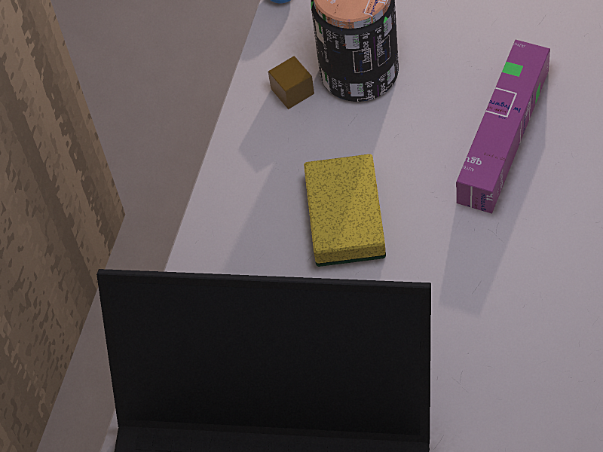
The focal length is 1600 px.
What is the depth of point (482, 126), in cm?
167.6
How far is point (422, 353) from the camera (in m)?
1.472
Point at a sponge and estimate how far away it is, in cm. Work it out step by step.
Position in the image: (344, 210)
Edge pixels: (338, 158), (351, 262)
Size in the image = √((351 − 338)² + (262 − 158)²) = 105 px
Physical size ≈ 11.5 cm
Distance = focal length × physical size ÷ size in the image = 1600 × 11.5 ÷ 105 = 175.2 cm
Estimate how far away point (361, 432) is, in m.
1.537
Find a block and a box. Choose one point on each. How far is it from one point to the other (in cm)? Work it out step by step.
Block: pixel (291, 82), depth ≈ 173.7 cm
Box: pixel (503, 126), depth ≈ 167.4 cm
Difference in the image plane ≈ 22.8 cm
Depth difference = 173.7 − 167.4 = 6.3 cm
Straight-line distance = √(difference in the image plane² + depth difference²) = √(22.8² + 6.3²) = 23.7 cm
